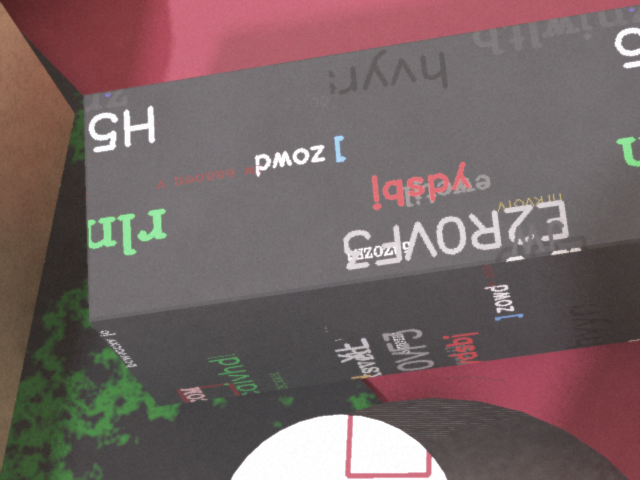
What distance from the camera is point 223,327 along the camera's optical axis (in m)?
0.522

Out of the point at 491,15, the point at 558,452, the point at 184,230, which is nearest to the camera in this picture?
the point at 558,452

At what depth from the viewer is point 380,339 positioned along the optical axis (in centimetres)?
54.0

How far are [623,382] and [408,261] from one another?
0.093 m

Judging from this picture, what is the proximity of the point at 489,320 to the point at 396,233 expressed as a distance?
1.83 inches

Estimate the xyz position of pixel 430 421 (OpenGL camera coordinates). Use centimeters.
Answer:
(1.7, -2.8, -29.3)

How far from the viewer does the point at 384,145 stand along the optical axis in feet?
1.691

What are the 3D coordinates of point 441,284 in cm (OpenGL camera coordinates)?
(3.3, -1.2, -50.6)

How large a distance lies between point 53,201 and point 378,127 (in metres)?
0.139

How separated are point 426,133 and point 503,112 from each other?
0.022 metres

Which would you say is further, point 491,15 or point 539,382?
point 491,15

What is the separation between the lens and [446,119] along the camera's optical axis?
0.515 metres

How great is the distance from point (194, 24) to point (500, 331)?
16.5cm

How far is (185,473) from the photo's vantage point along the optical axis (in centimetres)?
56.7

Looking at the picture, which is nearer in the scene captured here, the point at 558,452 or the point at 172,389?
the point at 558,452

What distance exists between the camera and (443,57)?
52.3 cm

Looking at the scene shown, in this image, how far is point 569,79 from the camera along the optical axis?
1.682 ft

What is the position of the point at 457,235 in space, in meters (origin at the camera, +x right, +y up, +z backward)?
(0.037, 0.001, -0.500)

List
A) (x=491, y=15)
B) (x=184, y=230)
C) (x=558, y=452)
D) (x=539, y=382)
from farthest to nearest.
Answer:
(x=491, y=15), (x=539, y=382), (x=184, y=230), (x=558, y=452)

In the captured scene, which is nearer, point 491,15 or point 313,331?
point 313,331

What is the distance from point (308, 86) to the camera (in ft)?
1.730

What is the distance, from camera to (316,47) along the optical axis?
621 millimetres

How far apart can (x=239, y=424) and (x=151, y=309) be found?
0.074 m
